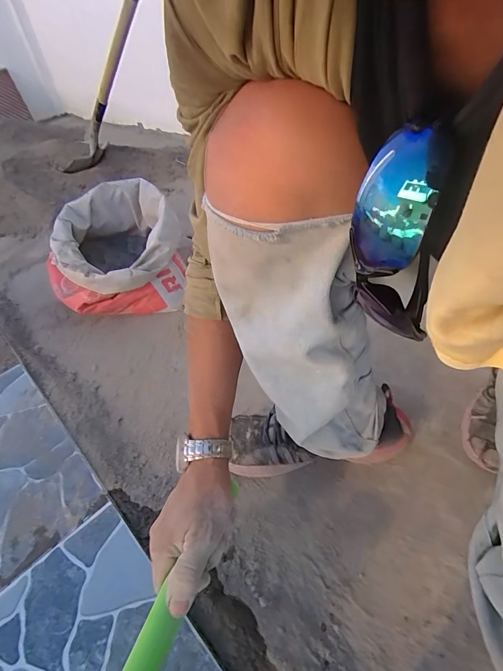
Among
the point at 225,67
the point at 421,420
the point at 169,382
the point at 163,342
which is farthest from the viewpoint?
the point at 163,342

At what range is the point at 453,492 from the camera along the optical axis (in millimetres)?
492

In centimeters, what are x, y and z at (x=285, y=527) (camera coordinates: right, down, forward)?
(4.6, 25.9, 47.7)

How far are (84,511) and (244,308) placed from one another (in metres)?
0.387

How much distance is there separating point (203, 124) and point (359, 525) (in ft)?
1.609

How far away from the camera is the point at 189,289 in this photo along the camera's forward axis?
0.418 metres

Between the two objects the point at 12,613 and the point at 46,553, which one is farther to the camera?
the point at 46,553

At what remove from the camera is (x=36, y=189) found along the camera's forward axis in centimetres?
126.5

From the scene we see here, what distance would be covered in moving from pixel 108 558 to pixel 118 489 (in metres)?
0.091

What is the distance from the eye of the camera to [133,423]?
62.4 cm

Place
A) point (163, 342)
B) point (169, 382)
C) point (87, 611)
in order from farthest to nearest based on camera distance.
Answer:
point (163, 342)
point (169, 382)
point (87, 611)

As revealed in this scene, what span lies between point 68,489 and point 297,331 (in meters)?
0.439

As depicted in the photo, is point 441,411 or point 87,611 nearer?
point 87,611

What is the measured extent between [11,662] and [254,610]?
0.870 ft

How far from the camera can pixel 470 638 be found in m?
0.384

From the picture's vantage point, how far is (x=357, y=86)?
177 millimetres

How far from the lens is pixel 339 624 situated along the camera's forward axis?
39.7 cm

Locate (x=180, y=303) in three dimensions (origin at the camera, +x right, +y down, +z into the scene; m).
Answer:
(-0.165, -0.074, 0.827)

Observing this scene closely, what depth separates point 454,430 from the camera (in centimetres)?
55.5

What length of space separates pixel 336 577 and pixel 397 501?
0.131m

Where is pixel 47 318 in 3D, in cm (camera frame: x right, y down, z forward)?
(-48.2, -4.1, 83.6)

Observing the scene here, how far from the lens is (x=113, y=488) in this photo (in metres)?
0.516

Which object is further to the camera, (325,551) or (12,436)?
(12,436)
